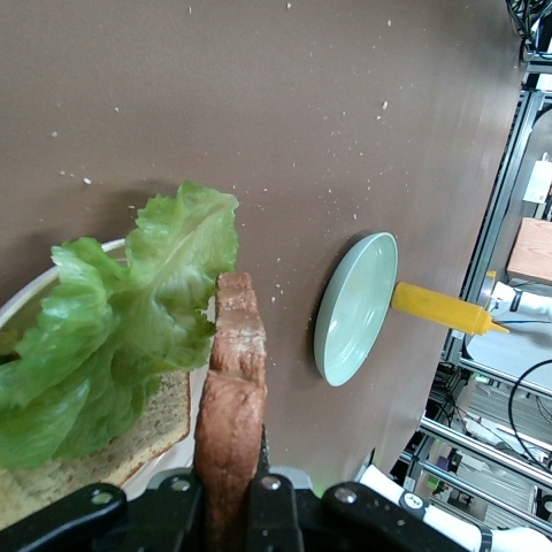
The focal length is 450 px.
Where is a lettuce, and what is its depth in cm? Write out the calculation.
Pixel: (112, 334)
Opposite edges: (25, 469), (205, 186)
Size in the image = sqrt((205 - 25)^2 + (469 - 186)^2) = 335 px
Real size ≈ 15.3 cm
Distance = focal length * real size / size in the image = 450 * 15.3 / 335 = 20.6 cm
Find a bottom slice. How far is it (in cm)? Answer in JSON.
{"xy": [68, 480], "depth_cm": 23.9}
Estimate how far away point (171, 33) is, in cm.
23.1
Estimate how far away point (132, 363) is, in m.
0.219
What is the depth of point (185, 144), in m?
0.263
